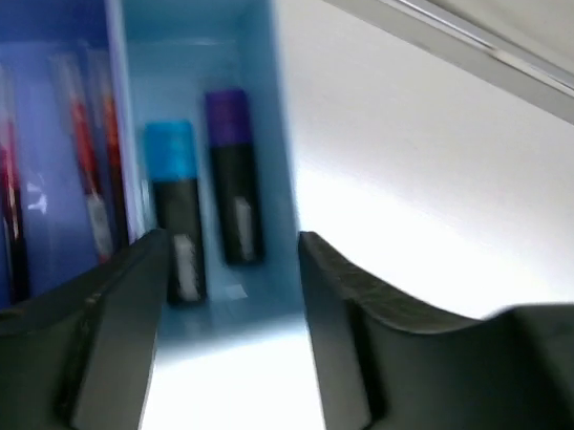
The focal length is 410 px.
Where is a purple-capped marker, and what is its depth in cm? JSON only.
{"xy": [233, 177], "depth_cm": 23.9}
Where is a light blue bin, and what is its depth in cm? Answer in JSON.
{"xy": [194, 15], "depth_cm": 21.8}
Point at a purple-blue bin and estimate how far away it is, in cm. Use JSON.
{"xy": [26, 9], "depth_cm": 19.5}
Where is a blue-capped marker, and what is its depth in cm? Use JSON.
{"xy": [177, 209], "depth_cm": 23.0}
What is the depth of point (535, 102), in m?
0.316
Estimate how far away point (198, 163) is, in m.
0.244
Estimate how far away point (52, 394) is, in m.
0.064
